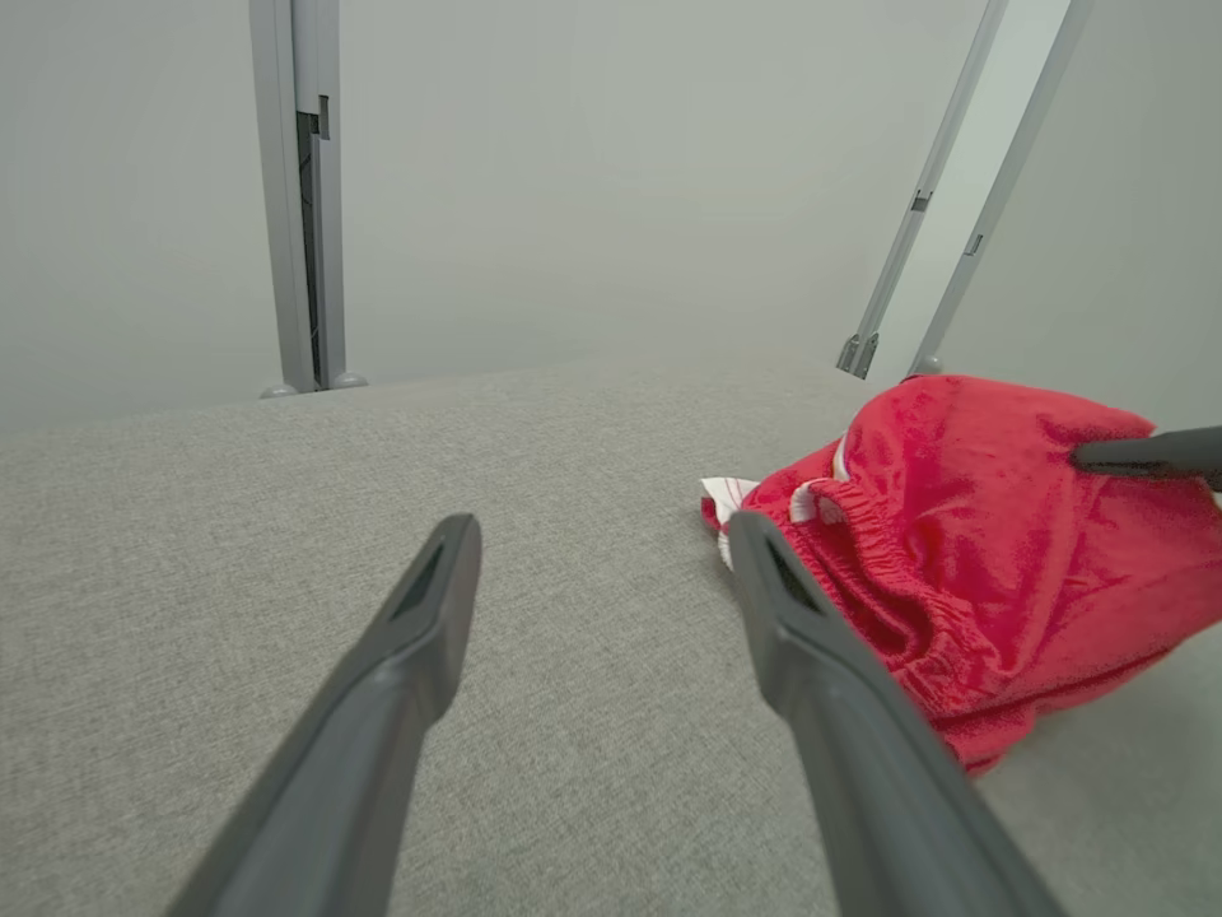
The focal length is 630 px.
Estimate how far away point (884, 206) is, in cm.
103.5
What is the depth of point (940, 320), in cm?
105.5
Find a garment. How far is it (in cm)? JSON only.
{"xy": [1022, 575], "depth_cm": 21.4}
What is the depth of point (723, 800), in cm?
18.6
